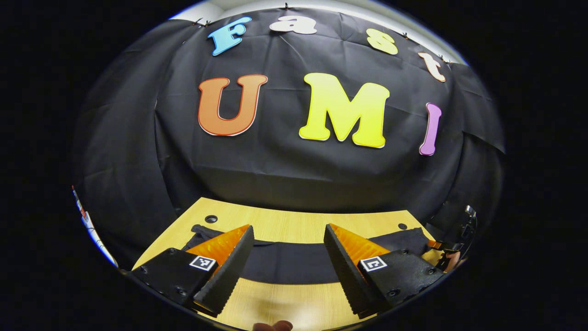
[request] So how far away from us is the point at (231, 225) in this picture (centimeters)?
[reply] Depth: 47.9 cm.
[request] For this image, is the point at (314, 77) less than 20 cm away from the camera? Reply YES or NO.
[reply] NO
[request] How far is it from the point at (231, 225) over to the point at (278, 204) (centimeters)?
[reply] Roughly 22.7 cm in a straight line.
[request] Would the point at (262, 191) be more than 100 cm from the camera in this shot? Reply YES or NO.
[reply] NO
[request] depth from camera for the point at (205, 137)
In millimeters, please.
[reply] I'd say 529 mm.
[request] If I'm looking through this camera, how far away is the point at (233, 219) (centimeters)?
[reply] 51.0 cm.
